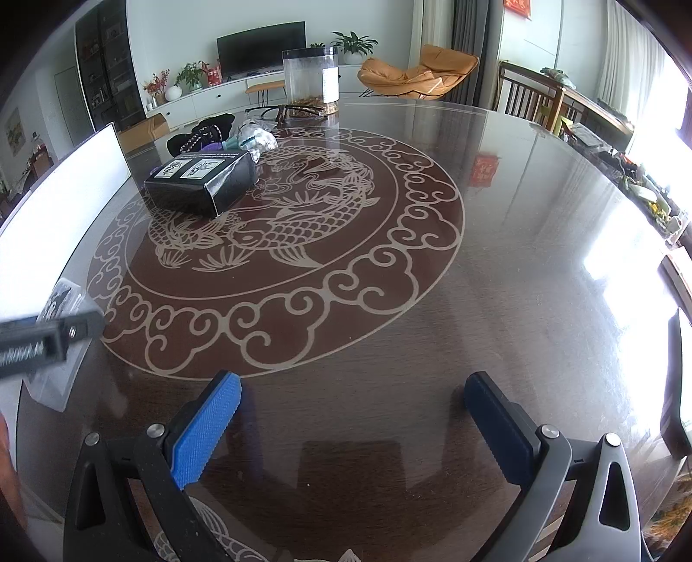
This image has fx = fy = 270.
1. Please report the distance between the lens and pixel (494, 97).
159.7 centimetres
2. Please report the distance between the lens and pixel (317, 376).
11.8 centimetres
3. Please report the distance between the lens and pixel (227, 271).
15.6 centimetres
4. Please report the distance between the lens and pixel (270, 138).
22.4 centimetres
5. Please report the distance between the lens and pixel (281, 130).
30.6 centimetres
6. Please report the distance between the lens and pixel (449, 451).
9.6 centimetres
